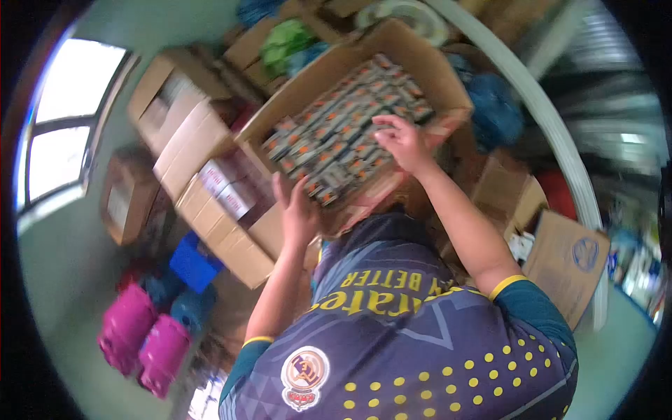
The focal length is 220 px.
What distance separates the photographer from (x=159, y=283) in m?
1.168

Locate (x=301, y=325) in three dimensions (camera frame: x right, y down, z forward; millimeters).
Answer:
(-56, 131, 229)

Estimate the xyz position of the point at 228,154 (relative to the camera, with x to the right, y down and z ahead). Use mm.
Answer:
(-377, -192, 585)

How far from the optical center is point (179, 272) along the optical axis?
1110mm

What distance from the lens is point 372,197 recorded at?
534mm

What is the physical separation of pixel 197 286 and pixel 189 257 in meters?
0.200

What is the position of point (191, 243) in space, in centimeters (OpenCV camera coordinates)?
(-91.3, 16.0, 101.0)

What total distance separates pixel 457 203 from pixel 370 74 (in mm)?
541

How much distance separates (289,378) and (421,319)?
0.158 meters

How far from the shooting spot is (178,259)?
3.544 feet

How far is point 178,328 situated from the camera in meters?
1.058

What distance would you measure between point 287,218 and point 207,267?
2.996 feet

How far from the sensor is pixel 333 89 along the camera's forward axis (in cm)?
63.2

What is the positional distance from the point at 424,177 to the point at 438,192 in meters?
0.041

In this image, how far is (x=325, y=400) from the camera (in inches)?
5.78

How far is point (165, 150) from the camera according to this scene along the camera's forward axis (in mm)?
522

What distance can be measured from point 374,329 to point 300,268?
294 millimetres

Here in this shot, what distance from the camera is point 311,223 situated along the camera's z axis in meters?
0.495
